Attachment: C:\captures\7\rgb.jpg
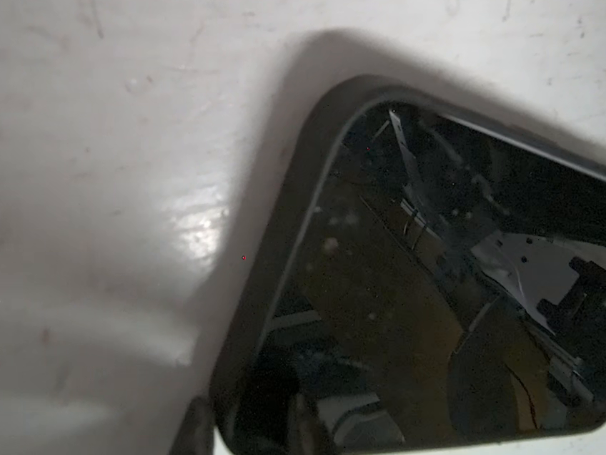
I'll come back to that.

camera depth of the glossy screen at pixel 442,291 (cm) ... 11.4
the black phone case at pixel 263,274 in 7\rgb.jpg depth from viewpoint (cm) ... 9.2
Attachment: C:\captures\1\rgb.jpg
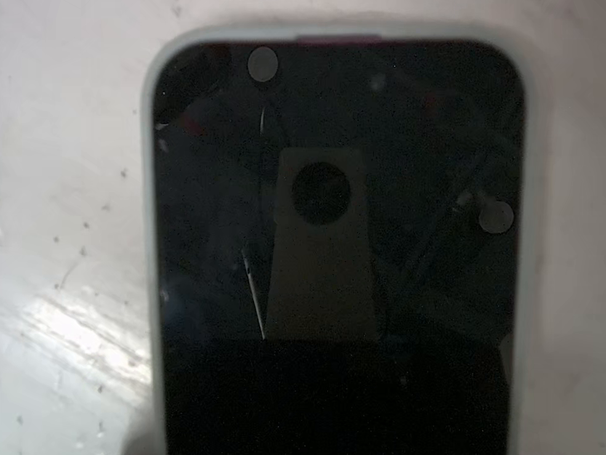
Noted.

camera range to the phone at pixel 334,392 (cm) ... 8.3
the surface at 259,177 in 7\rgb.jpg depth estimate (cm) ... 8.6
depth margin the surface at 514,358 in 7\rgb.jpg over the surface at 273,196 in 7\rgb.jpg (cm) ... 4.9
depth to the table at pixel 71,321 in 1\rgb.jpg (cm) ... 9.3
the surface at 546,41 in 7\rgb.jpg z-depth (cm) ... 10.8
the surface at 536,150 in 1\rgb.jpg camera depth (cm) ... 8.7
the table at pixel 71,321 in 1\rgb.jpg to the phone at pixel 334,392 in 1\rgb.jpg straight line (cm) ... 6.0
